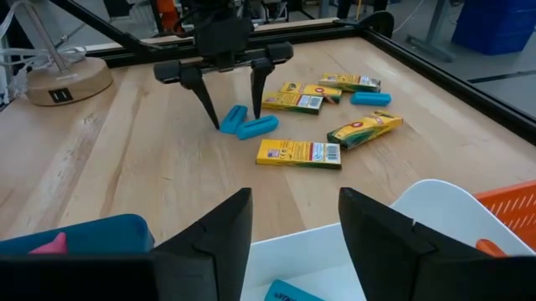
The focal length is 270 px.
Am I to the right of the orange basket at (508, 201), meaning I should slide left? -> no
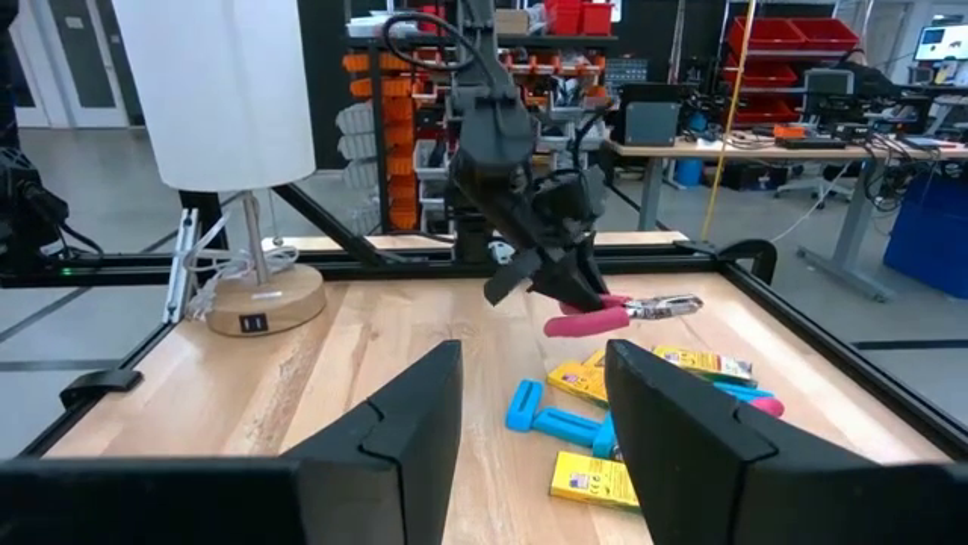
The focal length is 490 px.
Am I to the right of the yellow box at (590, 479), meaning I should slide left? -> no
